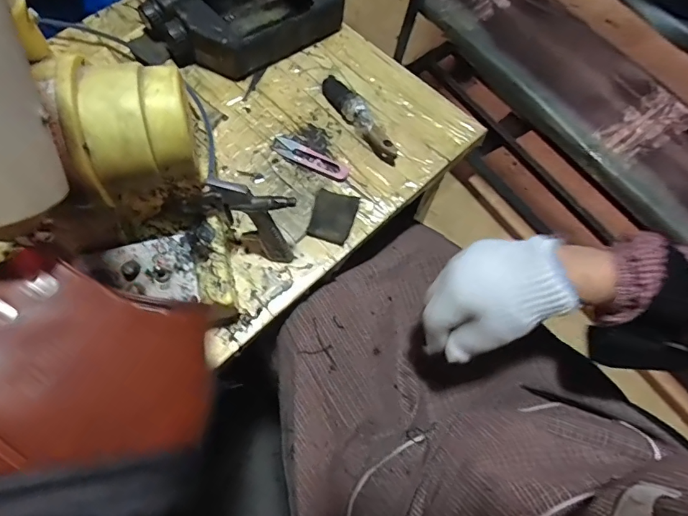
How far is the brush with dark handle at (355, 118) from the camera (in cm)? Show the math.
Endpoints: (325, 78), (397, 156)
True span ≈ 13.2 cm
Span in the image = √((397 - 325)² + (156 - 78)²) = 106 px
Focal length ≈ 460 px
Depth = focal length × true span / span in the image = 460 × 13.2 / 106 = 57.3 cm
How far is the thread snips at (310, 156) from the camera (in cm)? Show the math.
Endpoints: (272, 142), (348, 176)
True span ≈ 9.9 cm
Span in the image = √((348 - 272)² + (176 - 142)²) = 83 px
Depth = focal length × true span / span in the image = 460 × 9.9 / 83 = 54.9 cm
